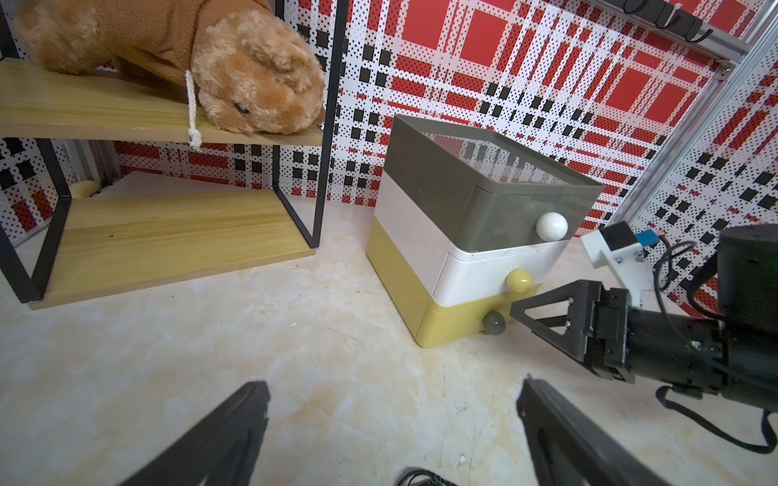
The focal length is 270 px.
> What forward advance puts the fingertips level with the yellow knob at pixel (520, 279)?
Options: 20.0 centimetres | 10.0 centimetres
20.0 centimetres
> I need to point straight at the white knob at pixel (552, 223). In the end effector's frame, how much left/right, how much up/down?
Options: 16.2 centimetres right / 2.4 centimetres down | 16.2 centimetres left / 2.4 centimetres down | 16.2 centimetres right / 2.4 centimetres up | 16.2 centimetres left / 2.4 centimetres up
16.2 centimetres right / 2.4 centimetres down
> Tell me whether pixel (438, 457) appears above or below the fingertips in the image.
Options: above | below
below
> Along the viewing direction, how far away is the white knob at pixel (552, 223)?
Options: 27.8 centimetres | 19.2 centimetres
27.8 centimetres
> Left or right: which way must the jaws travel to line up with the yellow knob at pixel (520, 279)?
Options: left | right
right
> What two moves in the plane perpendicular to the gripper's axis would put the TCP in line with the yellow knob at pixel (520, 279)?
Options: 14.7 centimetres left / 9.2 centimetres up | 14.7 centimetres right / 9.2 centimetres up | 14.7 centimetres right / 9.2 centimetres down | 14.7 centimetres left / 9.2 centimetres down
14.7 centimetres right / 9.2 centimetres down
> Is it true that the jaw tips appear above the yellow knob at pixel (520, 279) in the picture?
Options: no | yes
no
